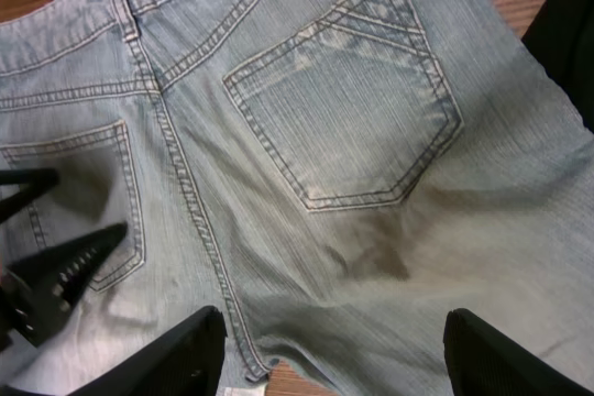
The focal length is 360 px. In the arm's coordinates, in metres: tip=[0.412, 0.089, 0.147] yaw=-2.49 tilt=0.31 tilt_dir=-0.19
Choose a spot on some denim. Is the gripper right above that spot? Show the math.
Denim: at (352, 171)
Where the gripper would land: (381, 203)
Gap right in the image ≈ -0.020 m
Gap up in the image ≈ 0.022 m
Image right, in the arm's axes = (cos(yaw), sin(yaw)) = (cos(-2.49), sin(-2.49)) = (-0.795, -0.606)
Image up, in the arm's axes = (-sin(yaw), cos(yaw)) = (0.606, -0.795)
Move = gap right × image right + gap up × image up = -0.020 × (-0.795, -0.606) + 0.022 × (0.606, -0.795) = (0.029, -0.005) m
New position = tip + move = (0.412, 0.089) + (0.029, -0.005) = (0.441, 0.084) m
Distance to move = √(0.029² + (-0.005)²) = 0.029 m
Lined up (within 0.02 m)? 0.029 ≥ 0.02, so no
